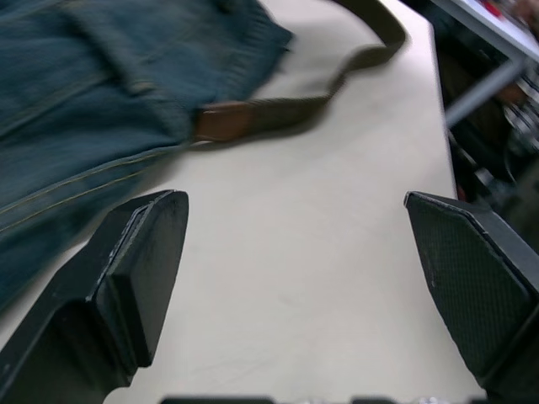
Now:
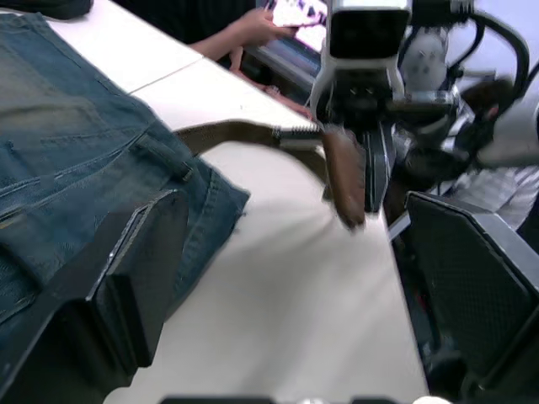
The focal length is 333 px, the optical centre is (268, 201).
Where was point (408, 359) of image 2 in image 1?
hidden
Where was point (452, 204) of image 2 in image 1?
on the gripper
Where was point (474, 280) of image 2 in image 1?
on the gripper
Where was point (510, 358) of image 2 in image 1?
on the gripper
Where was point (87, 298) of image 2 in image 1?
on the gripper
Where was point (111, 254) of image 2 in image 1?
on the gripper
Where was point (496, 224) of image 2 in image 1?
on the gripper
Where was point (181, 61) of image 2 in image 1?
out of view
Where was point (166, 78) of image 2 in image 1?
out of view
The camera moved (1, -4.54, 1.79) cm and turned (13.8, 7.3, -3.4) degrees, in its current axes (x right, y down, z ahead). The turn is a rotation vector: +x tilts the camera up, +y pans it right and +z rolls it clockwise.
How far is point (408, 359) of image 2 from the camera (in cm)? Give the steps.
Same point in image 1: hidden, so can't triangulate
Depth ≈ 27.1 cm
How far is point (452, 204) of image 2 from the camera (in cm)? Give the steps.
Same point in image 1: it moves with the camera, so can't triangulate
Depth ≈ 8.1 cm
